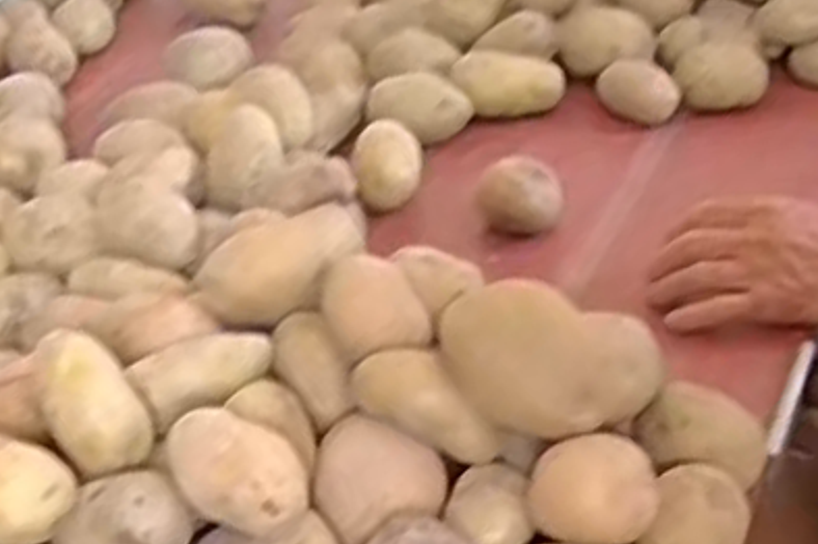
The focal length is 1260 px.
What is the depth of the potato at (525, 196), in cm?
84.5
